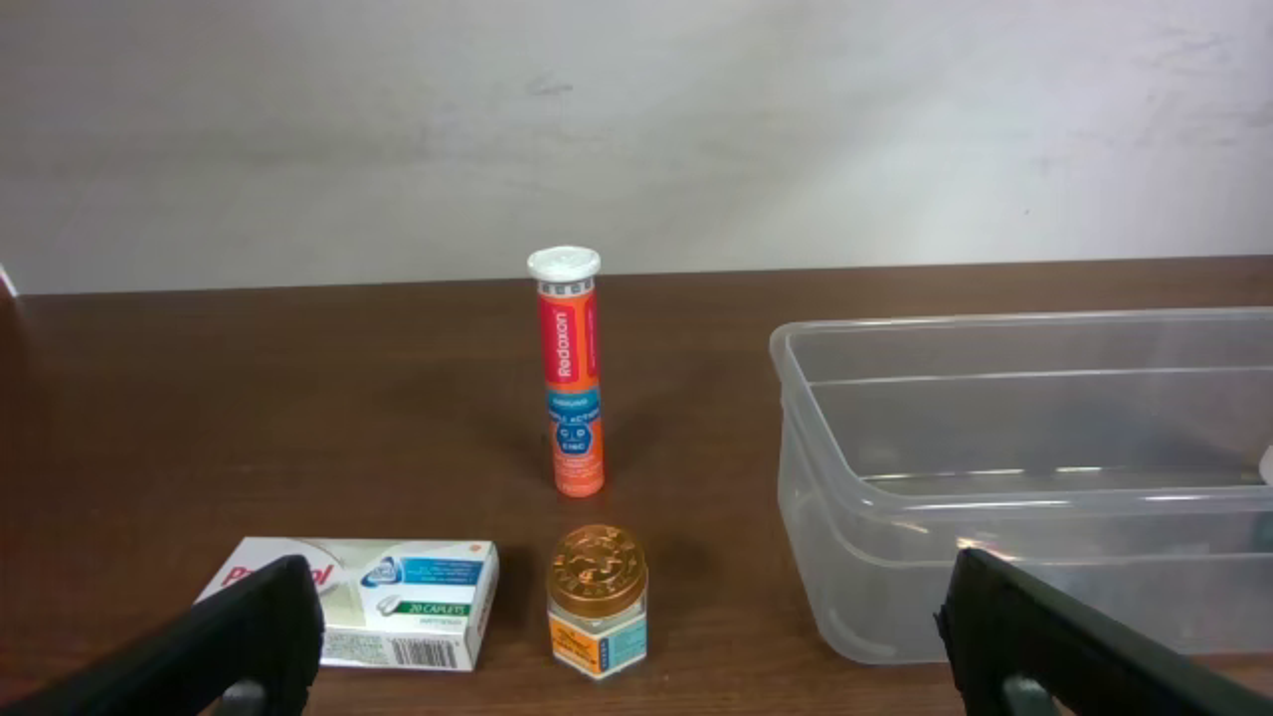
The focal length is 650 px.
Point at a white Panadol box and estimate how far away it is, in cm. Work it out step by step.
Pixel: (404, 589)
Endpoints: (347, 665), (349, 540)
Size in the image = √((349 - 347)² + (665 - 540)²) = 125 px
True size ≈ 5.3 cm
Distance = focal length × true size / size in the image = 650 × 5.3 / 125 = 27.6 cm
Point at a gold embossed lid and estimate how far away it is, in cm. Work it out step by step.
Pixel: (599, 557)
Endpoints: (549, 571), (645, 571)
Size in the image = 645 - 549 = 96 px
True size ≈ 3.7 cm
Distance = focal length × true size / size in the image = 650 × 3.7 / 96 = 25.1 cm
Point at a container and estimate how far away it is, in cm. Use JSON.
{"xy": [563, 267], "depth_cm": 28.9}
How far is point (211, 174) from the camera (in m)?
0.560
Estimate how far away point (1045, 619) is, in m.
0.073
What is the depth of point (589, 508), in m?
0.348
